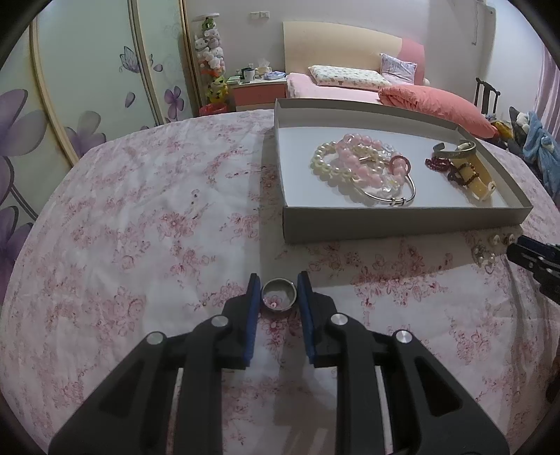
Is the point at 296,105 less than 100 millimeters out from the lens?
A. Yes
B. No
B.
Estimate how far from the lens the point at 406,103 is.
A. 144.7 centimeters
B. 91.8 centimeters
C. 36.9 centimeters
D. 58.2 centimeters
B.
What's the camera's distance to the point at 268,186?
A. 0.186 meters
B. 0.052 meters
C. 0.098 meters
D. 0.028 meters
A.
